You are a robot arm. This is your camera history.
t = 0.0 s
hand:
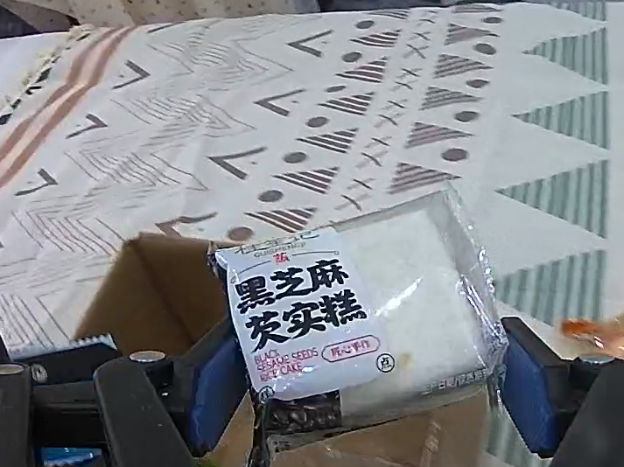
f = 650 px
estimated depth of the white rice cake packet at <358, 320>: 118 mm
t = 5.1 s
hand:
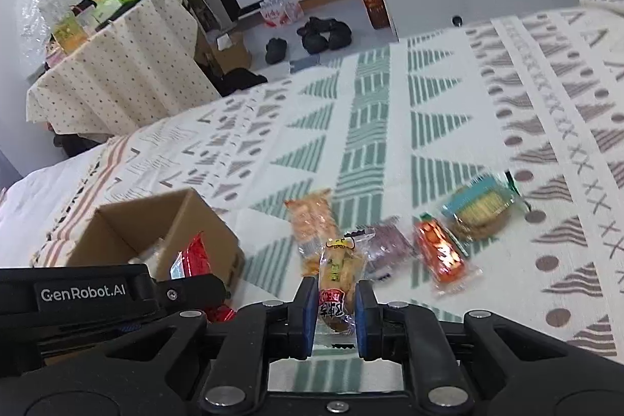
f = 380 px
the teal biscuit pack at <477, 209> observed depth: 279 mm
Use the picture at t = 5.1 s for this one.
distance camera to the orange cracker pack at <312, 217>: 335 mm
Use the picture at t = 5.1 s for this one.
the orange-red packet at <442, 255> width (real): 30 mm
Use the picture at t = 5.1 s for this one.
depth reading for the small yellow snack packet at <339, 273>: 132 mm
